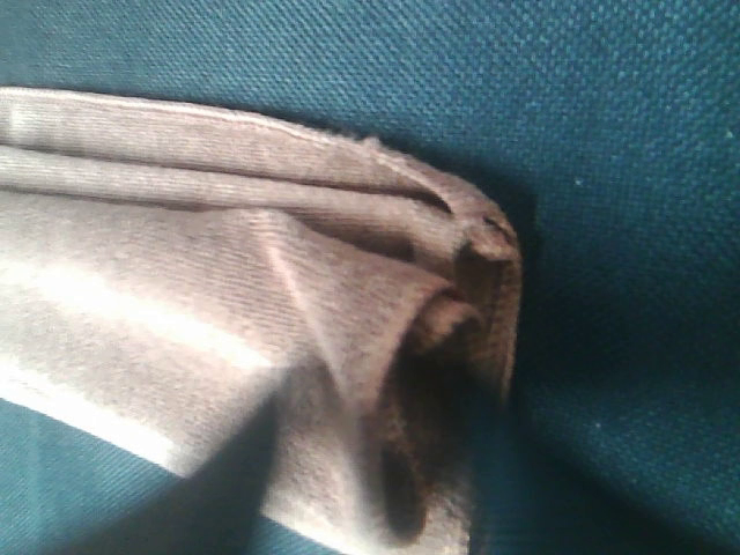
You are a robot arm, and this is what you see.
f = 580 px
depth from camera for the towel at (174, 278)
Roughly is fine.
Answer: 5 inches
Test item: indicate whether the towel at (174, 278) is located left or right of the gripper.
Answer: left
